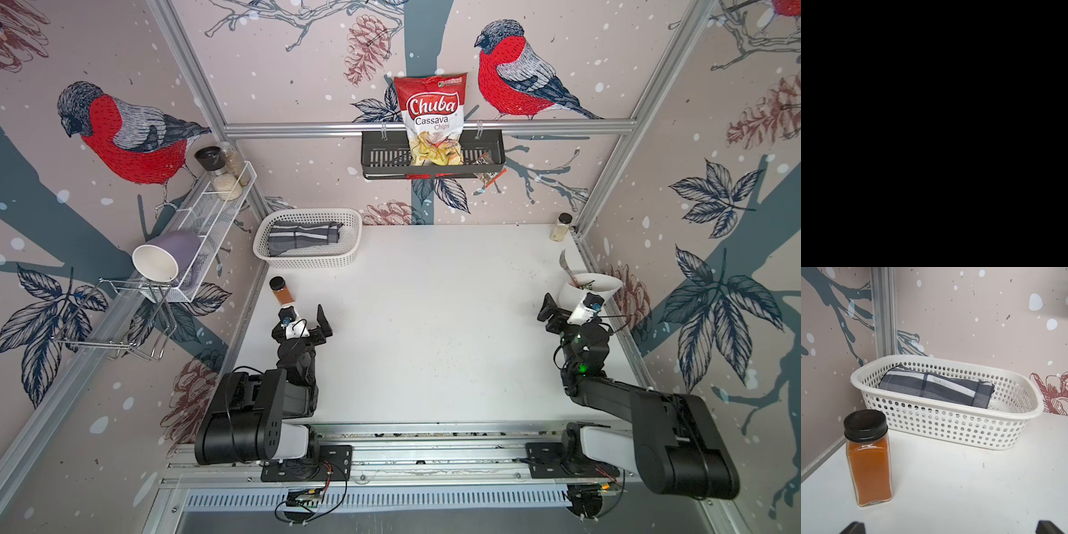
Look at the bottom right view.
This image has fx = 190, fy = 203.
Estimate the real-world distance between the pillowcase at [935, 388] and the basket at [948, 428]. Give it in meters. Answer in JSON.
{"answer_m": 0.114}

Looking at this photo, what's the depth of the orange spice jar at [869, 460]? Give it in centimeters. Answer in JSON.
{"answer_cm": 20.3}

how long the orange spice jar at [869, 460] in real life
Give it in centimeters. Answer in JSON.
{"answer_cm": 11.0}

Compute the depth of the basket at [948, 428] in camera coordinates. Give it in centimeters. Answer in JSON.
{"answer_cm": 33.2}

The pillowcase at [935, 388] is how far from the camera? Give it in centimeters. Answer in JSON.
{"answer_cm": 41.0}

